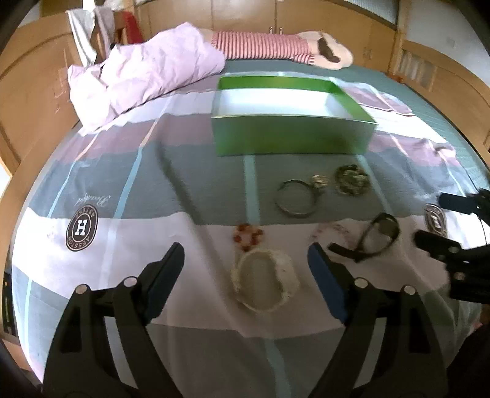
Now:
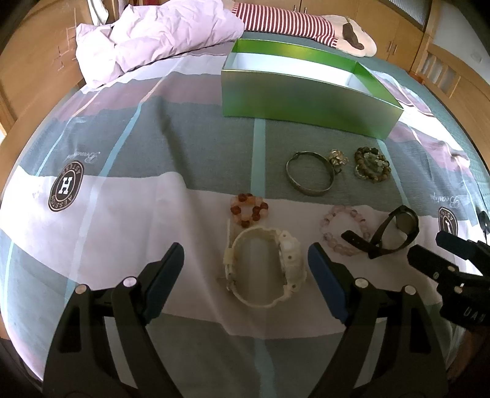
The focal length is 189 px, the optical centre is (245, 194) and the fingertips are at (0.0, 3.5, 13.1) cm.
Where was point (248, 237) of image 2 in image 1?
[250, 259]
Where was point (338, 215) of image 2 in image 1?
[324, 231]
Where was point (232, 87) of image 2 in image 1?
[223, 130]
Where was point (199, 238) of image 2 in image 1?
[210, 264]
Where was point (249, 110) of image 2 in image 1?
[238, 148]
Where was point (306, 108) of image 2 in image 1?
[288, 140]
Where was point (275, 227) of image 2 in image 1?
[270, 248]
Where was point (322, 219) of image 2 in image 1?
[310, 236]
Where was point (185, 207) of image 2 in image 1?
[195, 240]
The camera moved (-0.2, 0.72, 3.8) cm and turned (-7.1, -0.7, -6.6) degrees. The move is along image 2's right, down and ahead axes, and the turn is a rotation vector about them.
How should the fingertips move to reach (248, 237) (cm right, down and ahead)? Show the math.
Same point in image 1: (250, 259)
Lens distortion: small
Without the rotation = (250, 259) rotated by (7.1, 0.7, 6.6) degrees = (246, 234)
Parallax in y = 234 - 237 = -3 px, too small to triangulate
Depth ~ 15.7 cm
Right of the camera = (x - centre x) * depth / focal length = (248 - 245) * 15.7 / 189 = 0.2 cm
Down from the camera = (y - centre y) * depth / focal length = (237 - 194) * 15.7 / 189 = 3.6 cm
Offset = (right, down, depth) - fingertips = (0.2, 3.6, 15.7) - (0.0, 3.5, 13.1) = (0.2, 0.1, 2.6) cm
Between the fingers? no
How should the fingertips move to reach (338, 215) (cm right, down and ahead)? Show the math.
Same point in image 1: (324, 231)
Lens distortion: too large to triangulate
Depth ~ 17.5 cm
Right of the camera ~ 9.5 cm
Down from the camera ~ 2.2 cm
Offset = (right, down, depth) - fingertips = (9.5, 2.2, 17.5) - (0.0, 3.5, 13.1) = (9.5, -1.3, 4.4) cm
Between the fingers? no
